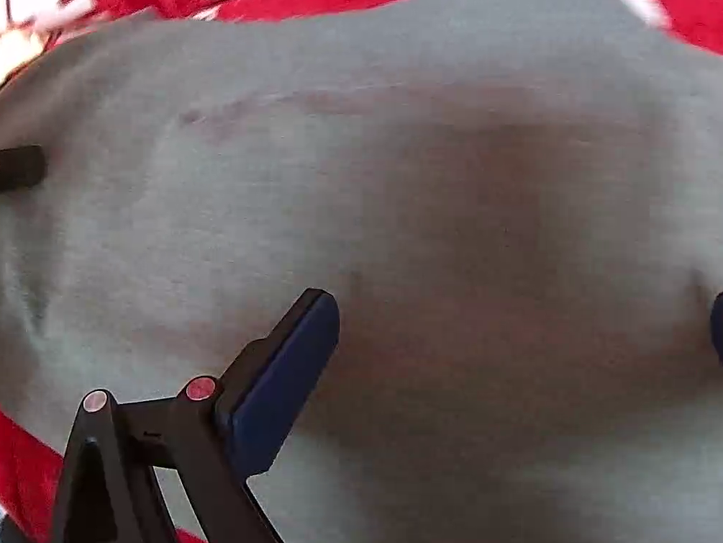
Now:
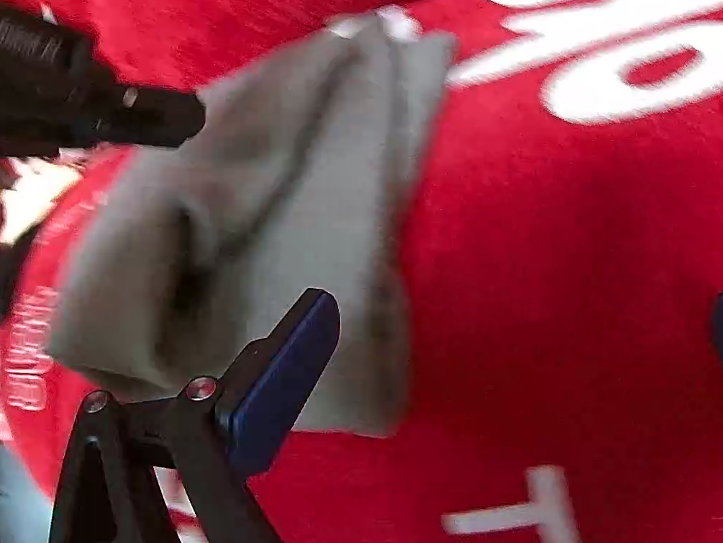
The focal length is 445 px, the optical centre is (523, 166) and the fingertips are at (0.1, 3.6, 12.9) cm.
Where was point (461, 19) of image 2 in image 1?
[720, 36]
